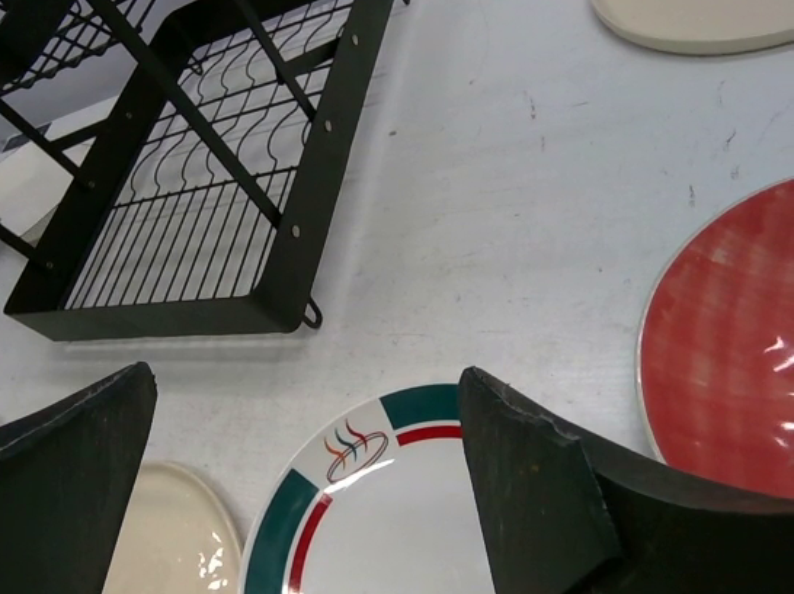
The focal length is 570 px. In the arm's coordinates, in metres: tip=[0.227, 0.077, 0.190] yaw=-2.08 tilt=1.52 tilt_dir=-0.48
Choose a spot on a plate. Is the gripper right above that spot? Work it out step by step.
Plate: pixel (365, 559)
Spot straight below the gripper: (487, 539)
Offset right in the image ≈ -0.063 m
Offset up in the image ≈ -0.004 m
Image right, in the arm's axes = (cos(yaw), sin(yaw)) = (cos(-2.08), sin(-2.08)) = (-0.487, -0.873)
Image up, in the arm's axes = (-sin(yaw), cos(yaw)) = (0.873, -0.487)
Move = offset right · image right + offset up · image up = -0.063 · (-0.487, -0.873) + (-0.004) · (0.873, -0.487) = (0.027, 0.057) m
Target = tip + move = (0.227, 0.077) + (0.027, 0.057) = (0.254, 0.134) m
Length of the move = √(0.027² + 0.057²) = 0.063 m
Lined up (within 0.02 m)? 0.063 ≥ 0.02, so no
